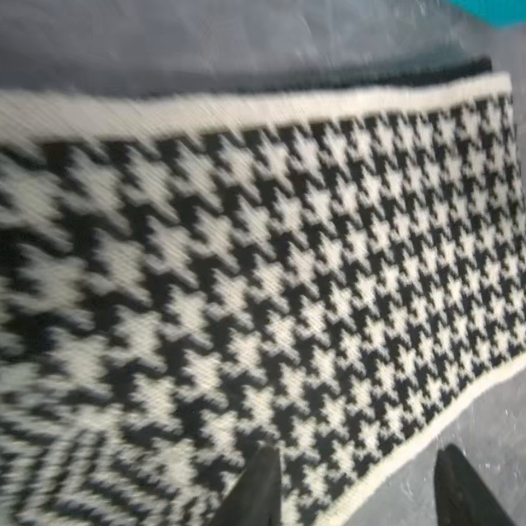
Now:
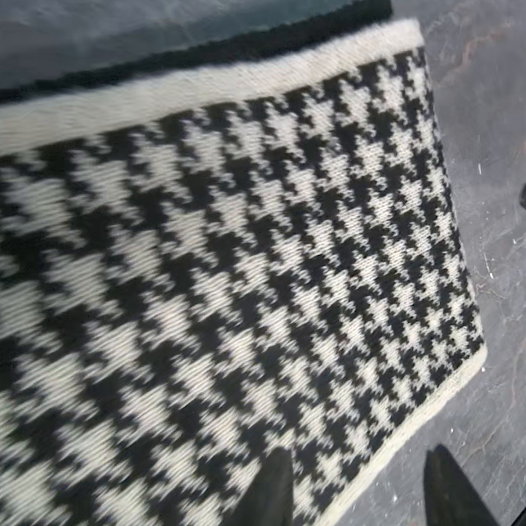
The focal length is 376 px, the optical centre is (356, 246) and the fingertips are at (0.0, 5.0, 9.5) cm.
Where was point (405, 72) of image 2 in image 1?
[503, 107]
